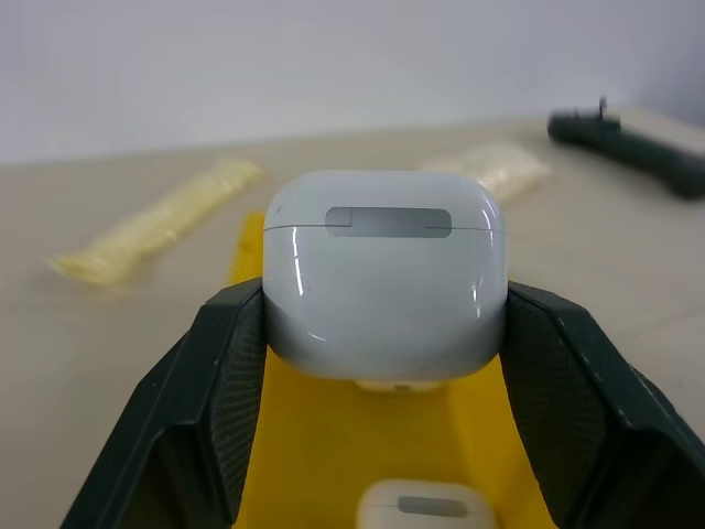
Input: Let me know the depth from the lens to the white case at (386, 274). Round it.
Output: 0.09 metres
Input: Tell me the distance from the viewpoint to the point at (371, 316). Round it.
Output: 0.09 metres
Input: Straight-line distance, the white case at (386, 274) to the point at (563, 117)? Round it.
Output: 0.57 metres
